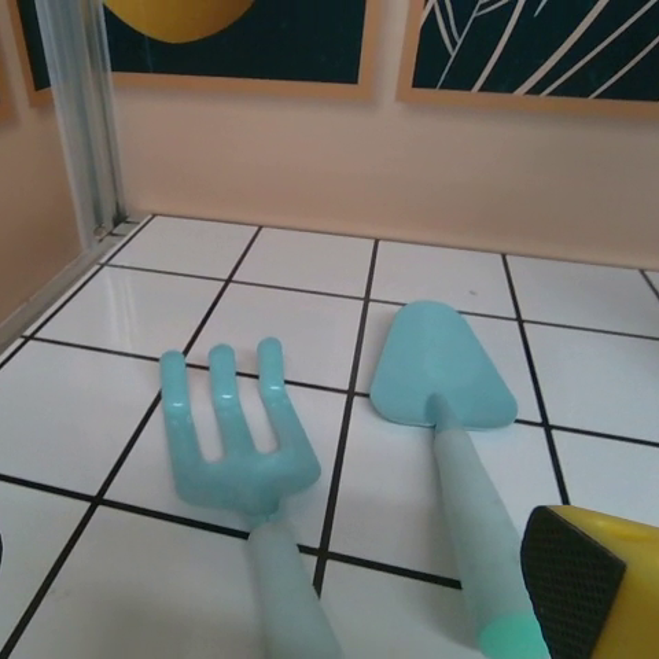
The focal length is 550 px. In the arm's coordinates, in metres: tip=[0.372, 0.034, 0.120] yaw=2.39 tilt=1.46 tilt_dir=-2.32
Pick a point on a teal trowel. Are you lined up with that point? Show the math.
Teal trowel: pixel (441, 371)
Going straight down, the gripper lands: below the image
Error right in the image: about 0.098 m
Error up in the image: about 0.171 m
Image right, in the arm's axes = (cos(yaw), sin(yaw)) = (cos(2.39), sin(2.39)) = (-0.731, 0.683)
Image up, in the arm's axes = (-sin(yaw), cos(yaw)) = (-0.683, -0.731)
Move = error right * image right + error up * image up = 0.098 * (-0.731, 0.683) + 0.171 * (-0.683, -0.731) = (-0.188, -0.058) m
Target = tip + move = (0.372, 0.034) + (-0.188, -0.058) = (0.184, -0.024) m
Length of the move = sqrt((-0.188)^2 + (-0.058)^2) = 0.197 m
Lined up (within 0.02 m)? 0.197 >= 0.02, so no
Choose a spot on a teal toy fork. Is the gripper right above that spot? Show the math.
Teal toy fork: pixel (228, 446)
Going straight down, the gripper lands: below the image
Error right in the image: about -0.013 m
Error up in the image: about 0.127 m
Image right, in the arm's axes = (cos(yaw), sin(yaw)) = (cos(2.39), sin(2.39)) = (-0.731, 0.683)
Image up, in the arm's axes = (-sin(yaw), cos(yaw)) = (-0.683, -0.731)
Move = error right * image right + error up * image up = -0.013 * (-0.731, 0.683) + 0.127 * (-0.683, -0.731) = (-0.077, -0.102) m
Target = tip + move = (0.372, 0.034) + (-0.077, -0.102) = (0.295, -0.068) m
Length of the move = sqrt((-0.077)^2 + (-0.102)^2) = 0.128 m
Lined up (within 0.02 m)? 0.128 >= 0.02, so no
